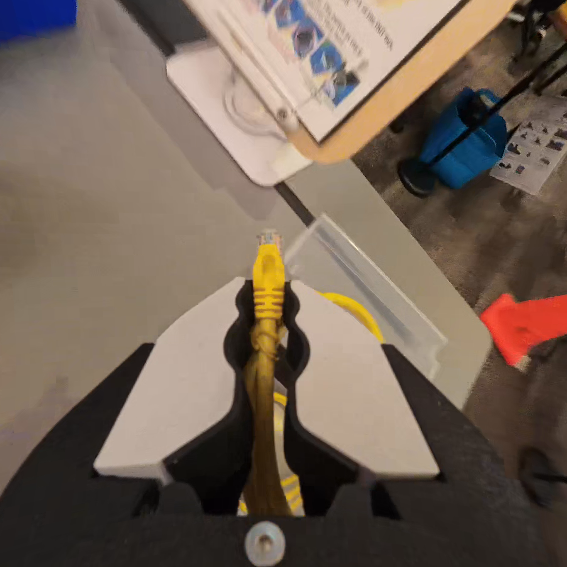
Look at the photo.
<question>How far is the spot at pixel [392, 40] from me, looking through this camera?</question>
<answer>The spot at pixel [392, 40] sits about 337 mm away.</answer>
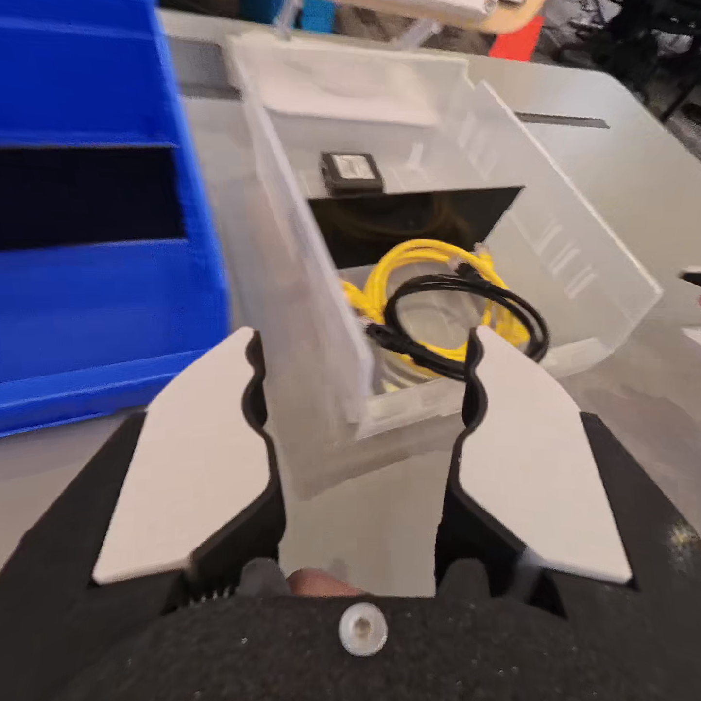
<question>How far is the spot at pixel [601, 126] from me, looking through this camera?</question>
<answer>The spot at pixel [601, 126] sits about 589 mm away.</answer>
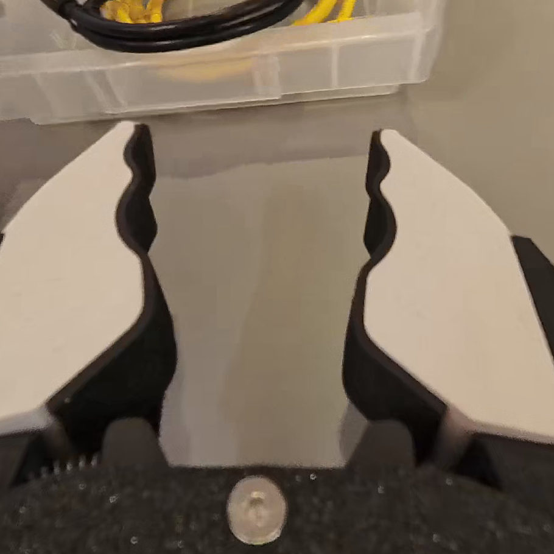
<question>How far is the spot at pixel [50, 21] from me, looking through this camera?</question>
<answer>The spot at pixel [50, 21] sits about 243 mm away.</answer>
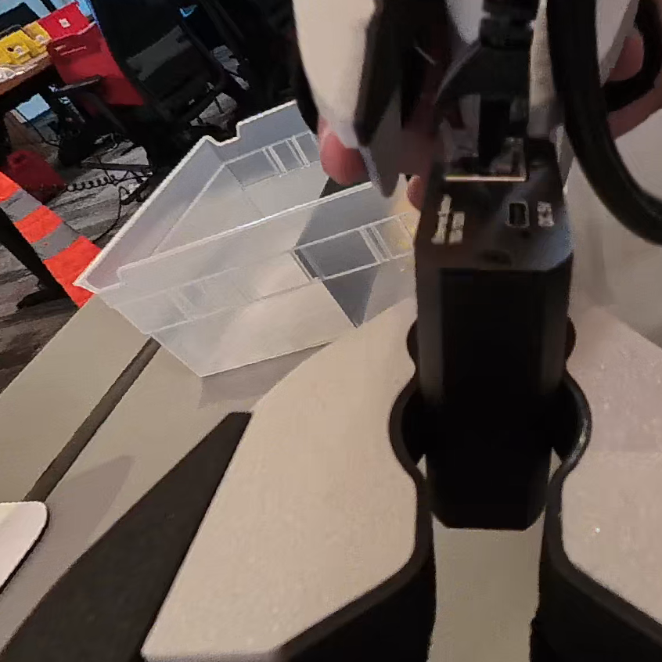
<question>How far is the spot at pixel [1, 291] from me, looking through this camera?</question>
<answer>The spot at pixel [1, 291] sits about 3699 mm away.</answer>
